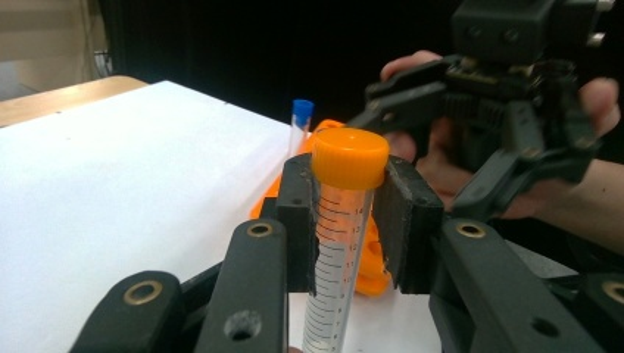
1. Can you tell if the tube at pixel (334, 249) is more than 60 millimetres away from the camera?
Yes.
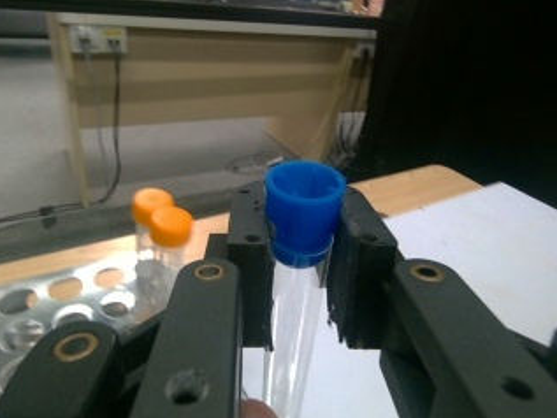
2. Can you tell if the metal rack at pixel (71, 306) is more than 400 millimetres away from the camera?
No.
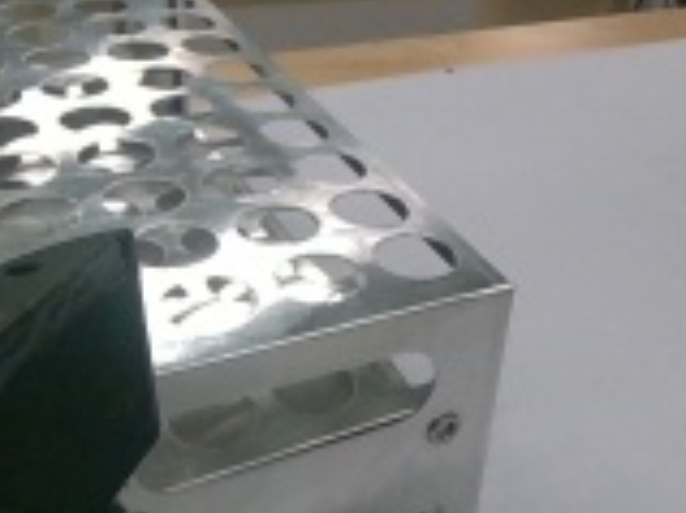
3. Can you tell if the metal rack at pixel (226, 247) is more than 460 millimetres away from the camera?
No.
